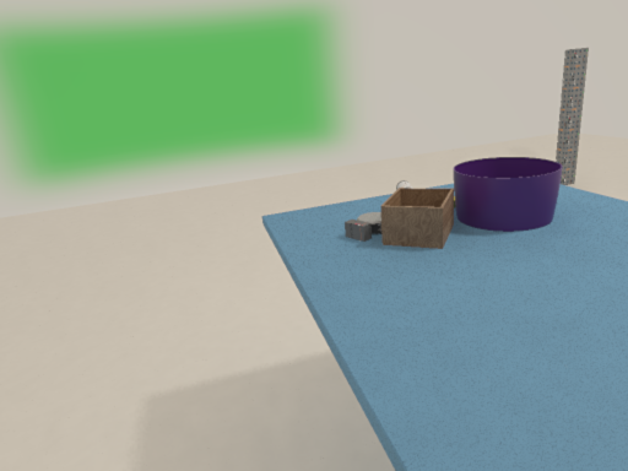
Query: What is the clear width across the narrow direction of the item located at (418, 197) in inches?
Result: 4.9
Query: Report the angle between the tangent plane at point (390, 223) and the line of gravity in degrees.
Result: 0
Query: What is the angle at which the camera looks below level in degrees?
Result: 20
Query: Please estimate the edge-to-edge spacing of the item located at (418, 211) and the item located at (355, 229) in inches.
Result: 1.4
